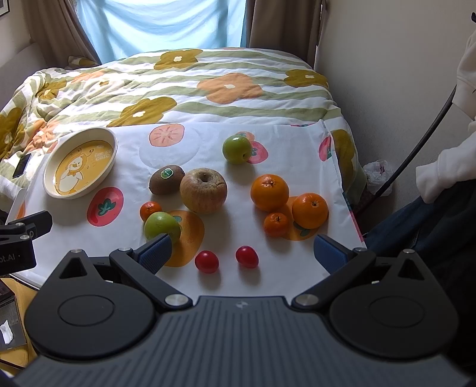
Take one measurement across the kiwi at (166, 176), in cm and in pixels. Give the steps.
Real span: about 4.7 cm
Endpoints: (166, 165), (167, 193)
Apparent span = sqrt((167 - 166)^2 + (193 - 165)^2) = 28 px
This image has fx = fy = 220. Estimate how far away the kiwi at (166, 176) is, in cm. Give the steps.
Depth = focal length * real span / apparent span = 220 * 4.7 / 28 = 36.9 cm
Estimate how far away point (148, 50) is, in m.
1.369
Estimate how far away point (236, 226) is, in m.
0.343
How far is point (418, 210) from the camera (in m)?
0.287
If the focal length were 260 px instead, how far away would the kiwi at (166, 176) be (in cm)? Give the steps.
Depth = focal length * real span / apparent span = 260 * 4.7 / 28 = 43.6 cm
